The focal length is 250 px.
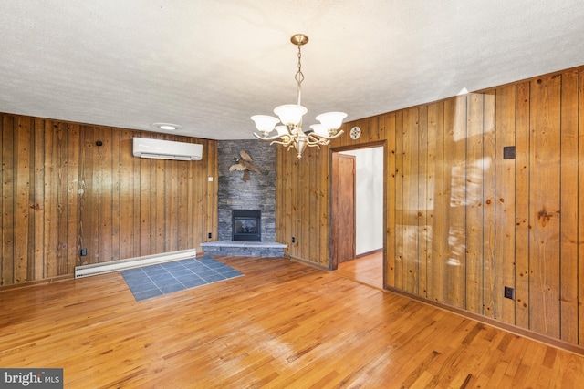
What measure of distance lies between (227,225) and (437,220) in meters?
3.94

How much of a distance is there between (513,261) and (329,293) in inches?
78.9

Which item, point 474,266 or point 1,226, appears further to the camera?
point 1,226

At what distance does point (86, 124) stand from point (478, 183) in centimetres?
550

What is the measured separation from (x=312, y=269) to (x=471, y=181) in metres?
2.72

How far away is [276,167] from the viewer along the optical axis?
5242 millimetres

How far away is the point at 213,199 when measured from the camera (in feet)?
17.7

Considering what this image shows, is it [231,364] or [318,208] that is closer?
[231,364]

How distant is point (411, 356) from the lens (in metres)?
2.10

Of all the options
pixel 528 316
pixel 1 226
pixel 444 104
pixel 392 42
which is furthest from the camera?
pixel 1 226

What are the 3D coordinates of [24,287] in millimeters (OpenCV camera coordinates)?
(-3780, 1314, 3547)

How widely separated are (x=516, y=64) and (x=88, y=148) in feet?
18.0

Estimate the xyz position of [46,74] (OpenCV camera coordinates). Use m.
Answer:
(-2.19, -1.07, 2.24)

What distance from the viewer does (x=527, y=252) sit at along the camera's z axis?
2.37 meters

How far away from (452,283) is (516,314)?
569 mm

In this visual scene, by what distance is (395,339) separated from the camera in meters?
2.34

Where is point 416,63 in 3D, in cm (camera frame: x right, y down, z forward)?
(101, -107, 204)

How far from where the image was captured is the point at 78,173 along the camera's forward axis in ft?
13.0

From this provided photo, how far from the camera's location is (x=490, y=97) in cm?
256

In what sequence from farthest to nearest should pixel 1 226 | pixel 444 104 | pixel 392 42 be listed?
pixel 1 226 > pixel 444 104 > pixel 392 42

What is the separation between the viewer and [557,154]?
2.22 m

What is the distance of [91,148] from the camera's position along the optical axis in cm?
407

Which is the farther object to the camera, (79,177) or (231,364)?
(79,177)
